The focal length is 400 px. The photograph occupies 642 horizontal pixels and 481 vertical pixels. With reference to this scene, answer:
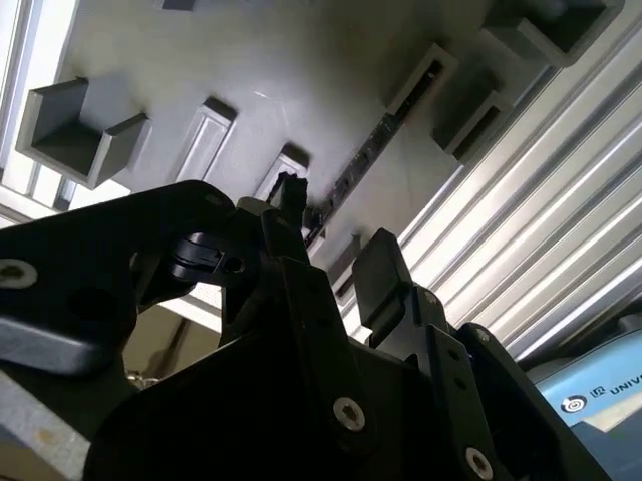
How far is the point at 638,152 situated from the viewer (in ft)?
0.739

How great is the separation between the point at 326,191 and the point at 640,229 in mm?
202

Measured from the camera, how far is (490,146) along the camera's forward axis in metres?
0.225

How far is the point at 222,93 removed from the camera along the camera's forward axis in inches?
8.14

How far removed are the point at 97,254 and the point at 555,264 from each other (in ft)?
0.905

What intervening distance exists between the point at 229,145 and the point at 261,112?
26 millimetres

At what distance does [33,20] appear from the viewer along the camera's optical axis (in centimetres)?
19.8

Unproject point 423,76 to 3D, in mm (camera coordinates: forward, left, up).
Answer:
(186, -49, 77)

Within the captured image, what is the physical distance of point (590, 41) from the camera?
0.161 meters

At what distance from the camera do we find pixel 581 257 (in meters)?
0.261

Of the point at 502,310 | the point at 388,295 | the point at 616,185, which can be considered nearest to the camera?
the point at 388,295

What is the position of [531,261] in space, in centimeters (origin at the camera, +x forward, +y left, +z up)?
(26.3, -14.1, -1.4)

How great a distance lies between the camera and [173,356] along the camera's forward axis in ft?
1.580

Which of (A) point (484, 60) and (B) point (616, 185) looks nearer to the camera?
(A) point (484, 60)

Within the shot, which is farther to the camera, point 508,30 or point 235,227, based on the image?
point 508,30

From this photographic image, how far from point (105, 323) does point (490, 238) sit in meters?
0.241

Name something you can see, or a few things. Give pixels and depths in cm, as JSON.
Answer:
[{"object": "ram", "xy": [366, 151], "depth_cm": 21.6}]

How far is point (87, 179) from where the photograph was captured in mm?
194
